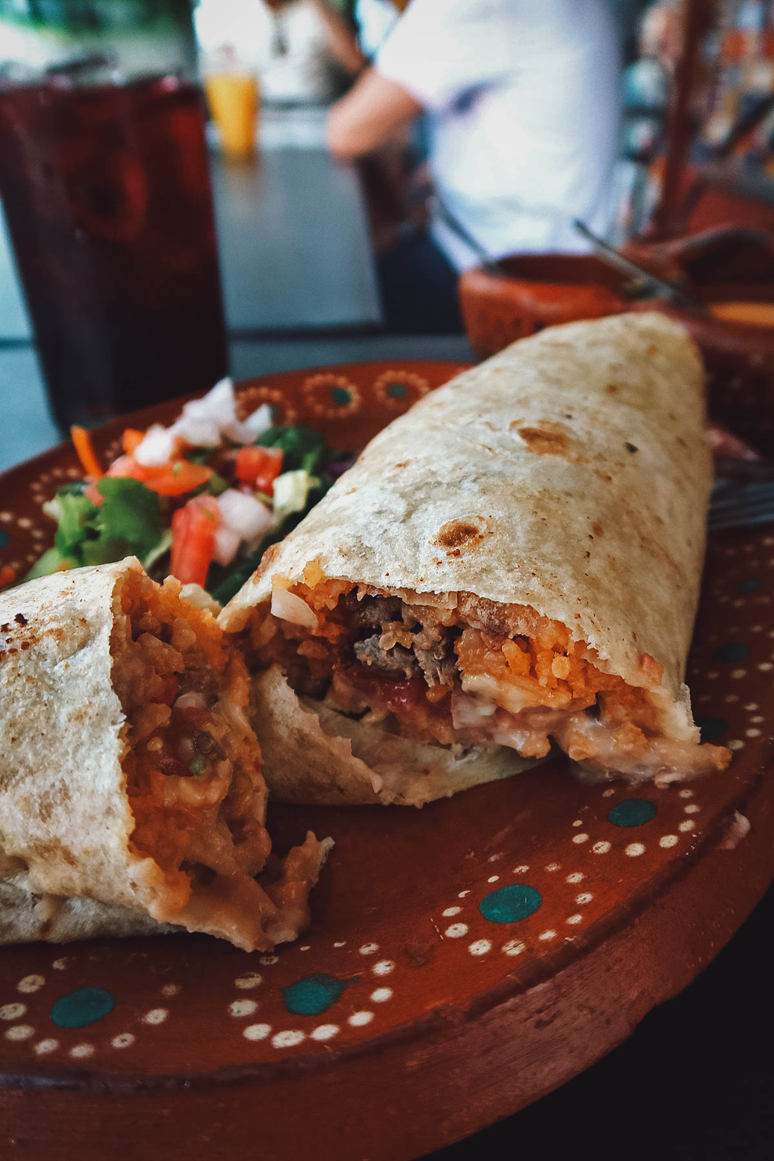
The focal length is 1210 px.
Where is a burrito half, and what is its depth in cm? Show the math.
Location: (502, 571)
Edges: (269, 780), (701, 390)
Size in the image = √((701 - 269)² + (780 - 390)²) = 582 px
True size ≈ 10.4 cm
Depth = focal length × true size / size in the image = 1210 × 10.4 / 582 = 21.6 cm
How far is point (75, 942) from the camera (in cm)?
19.1
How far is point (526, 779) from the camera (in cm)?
21.7
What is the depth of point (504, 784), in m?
0.216
